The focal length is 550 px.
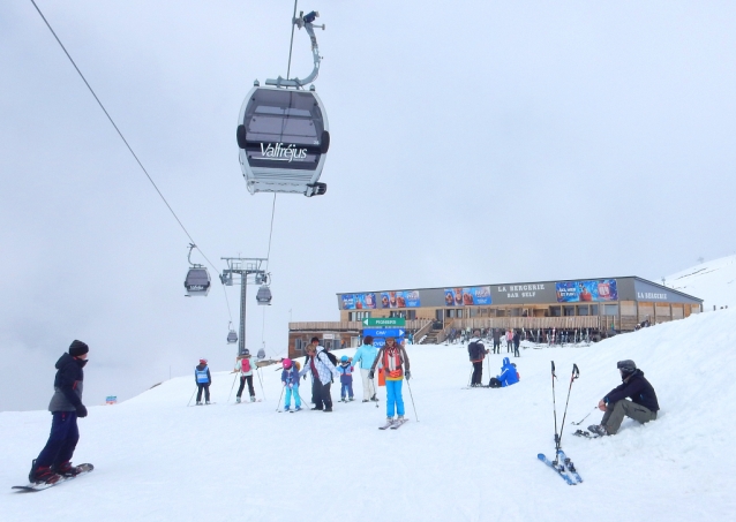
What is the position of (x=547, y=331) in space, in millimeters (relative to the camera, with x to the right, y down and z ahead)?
(13953, 5473, 42875)

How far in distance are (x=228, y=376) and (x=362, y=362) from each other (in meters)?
21.5

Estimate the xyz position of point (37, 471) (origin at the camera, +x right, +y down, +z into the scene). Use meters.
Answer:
(-4.04, 2.58, 6.74)

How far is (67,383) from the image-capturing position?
706cm

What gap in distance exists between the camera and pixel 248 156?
10281mm

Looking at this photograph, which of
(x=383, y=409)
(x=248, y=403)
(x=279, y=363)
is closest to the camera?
(x=383, y=409)

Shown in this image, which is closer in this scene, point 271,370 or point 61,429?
point 61,429

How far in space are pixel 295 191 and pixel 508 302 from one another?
137ft

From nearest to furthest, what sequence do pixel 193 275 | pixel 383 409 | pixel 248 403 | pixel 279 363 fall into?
pixel 383 409, pixel 248 403, pixel 193 275, pixel 279 363

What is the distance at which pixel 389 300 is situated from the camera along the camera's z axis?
5731 cm

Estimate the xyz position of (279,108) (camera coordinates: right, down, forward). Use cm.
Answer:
(-167, -287, 1041)

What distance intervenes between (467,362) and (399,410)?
18.1 m

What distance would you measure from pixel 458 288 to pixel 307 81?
145 feet

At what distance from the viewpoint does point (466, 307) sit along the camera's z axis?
5288 centimetres

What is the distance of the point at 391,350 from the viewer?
1070cm

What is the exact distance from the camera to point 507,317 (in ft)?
157

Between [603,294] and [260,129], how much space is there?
41.5 meters

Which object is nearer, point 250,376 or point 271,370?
point 250,376

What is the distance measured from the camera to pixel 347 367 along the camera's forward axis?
15891 mm

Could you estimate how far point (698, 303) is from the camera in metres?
52.1

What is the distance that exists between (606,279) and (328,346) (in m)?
25.0

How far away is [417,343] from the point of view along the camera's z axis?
4528 cm

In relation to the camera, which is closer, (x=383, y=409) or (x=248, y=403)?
(x=383, y=409)
